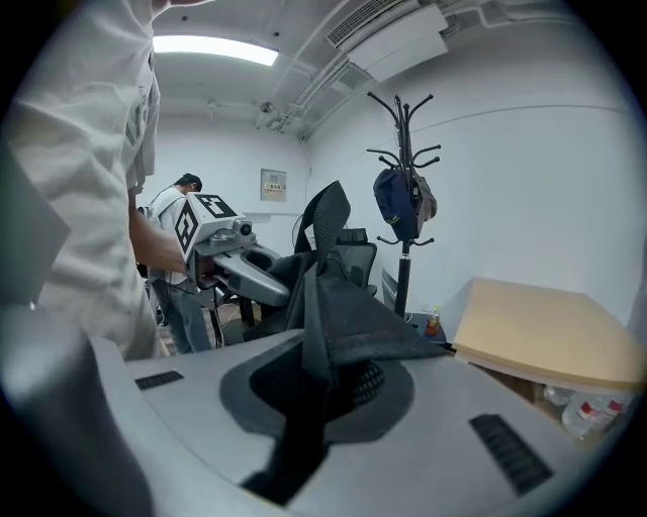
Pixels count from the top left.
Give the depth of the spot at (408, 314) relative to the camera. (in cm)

approx. 112 cm

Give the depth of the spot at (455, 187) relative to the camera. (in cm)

approx. 101 cm

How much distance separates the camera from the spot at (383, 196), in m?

approx. 0.53 m

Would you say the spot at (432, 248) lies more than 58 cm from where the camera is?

yes

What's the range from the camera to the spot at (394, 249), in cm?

approx. 157 cm

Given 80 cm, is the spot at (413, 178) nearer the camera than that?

yes

